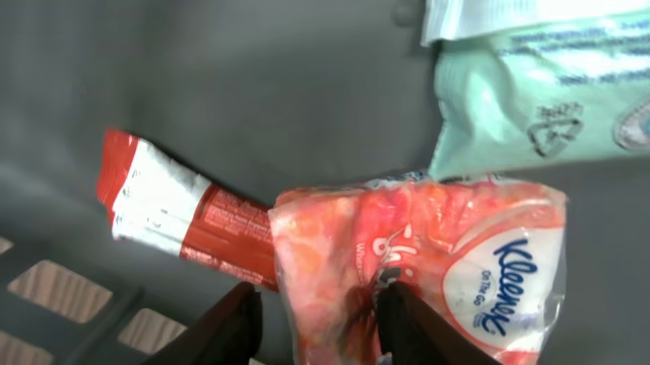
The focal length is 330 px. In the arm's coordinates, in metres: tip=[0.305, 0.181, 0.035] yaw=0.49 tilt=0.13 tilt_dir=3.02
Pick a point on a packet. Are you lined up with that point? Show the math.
Packet: pixel (542, 85)
Going straight down, the gripper lands at: (322, 299)
Error right in the image ≈ 0.043 m
Error up in the image ≈ 0.061 m
Image right, in the arm's axes = (cos(yaw), sin(yaw)) = (cos(0.49), sin(0.49)) = (0.882, 0.471)
Image up, in the arm's axes = (-sin(yaw), cos(yaw)) = (-0.471, 0.882)
Move = error right * image right + error up * image up = 0.043 * (0.882, 0.471) + 0.061 * (-0.471, 0.882) = (0.009, 0.074) m
New position = tip + move = (0.305, 0.181) + (0.009, 0.074) = (0.314, 0.255) m
Distance to move = sqrt(0.009^2 + 0.074^2) = 0.075 m
Lined up (within 0.02 m)? 0.075 >= 0.02, so no
